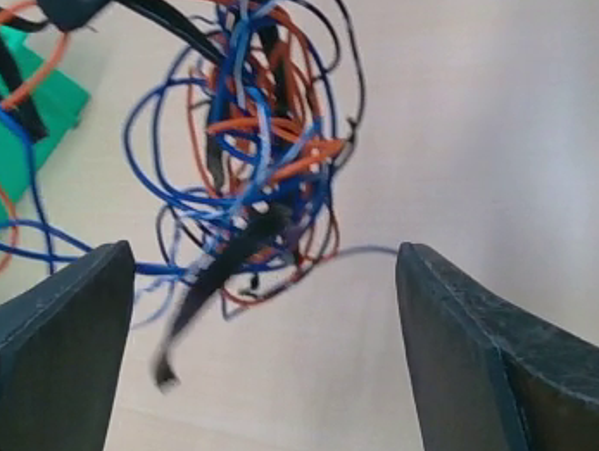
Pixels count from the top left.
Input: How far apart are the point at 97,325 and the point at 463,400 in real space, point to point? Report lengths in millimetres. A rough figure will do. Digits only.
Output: 67
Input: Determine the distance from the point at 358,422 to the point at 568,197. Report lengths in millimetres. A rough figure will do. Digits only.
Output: 139
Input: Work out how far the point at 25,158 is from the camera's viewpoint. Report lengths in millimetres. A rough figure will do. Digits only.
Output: 482
